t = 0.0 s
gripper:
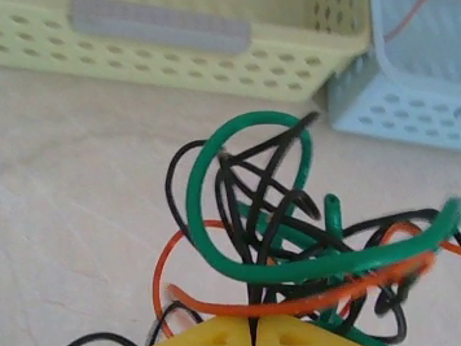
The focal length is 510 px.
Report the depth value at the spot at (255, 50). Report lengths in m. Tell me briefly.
About 0.256 metres.
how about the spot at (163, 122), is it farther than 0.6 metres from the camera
no
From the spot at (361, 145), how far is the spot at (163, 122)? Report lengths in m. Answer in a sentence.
I'd say 0.124 metres.
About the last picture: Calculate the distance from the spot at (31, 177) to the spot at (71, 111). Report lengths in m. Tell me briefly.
0.043 metres
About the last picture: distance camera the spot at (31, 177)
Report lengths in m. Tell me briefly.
0.271 metres or so.
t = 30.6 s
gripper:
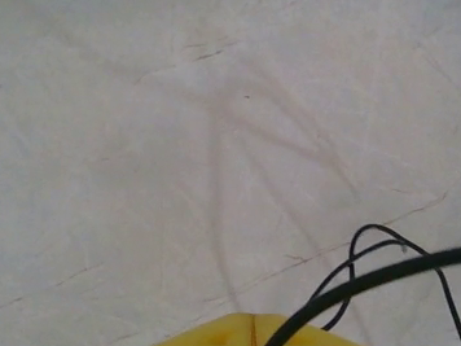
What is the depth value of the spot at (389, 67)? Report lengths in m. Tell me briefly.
About 0.186 metres from the camera.
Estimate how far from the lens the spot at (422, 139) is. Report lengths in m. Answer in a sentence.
That's 0.189 metres.
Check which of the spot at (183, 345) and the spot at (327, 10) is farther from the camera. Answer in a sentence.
The spot at (327, 10) is more distant.
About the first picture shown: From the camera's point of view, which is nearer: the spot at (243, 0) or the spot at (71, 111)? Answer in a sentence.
The spot at (71, 111) is nearer.
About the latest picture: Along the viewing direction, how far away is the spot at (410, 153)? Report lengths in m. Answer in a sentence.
The spot at (410, 153) sits about 0.188 metres away.
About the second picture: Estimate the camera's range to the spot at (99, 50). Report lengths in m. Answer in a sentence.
It's about 0.169 metres away.
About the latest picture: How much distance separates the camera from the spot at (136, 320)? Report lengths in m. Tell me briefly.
0.173 metres from the camera.
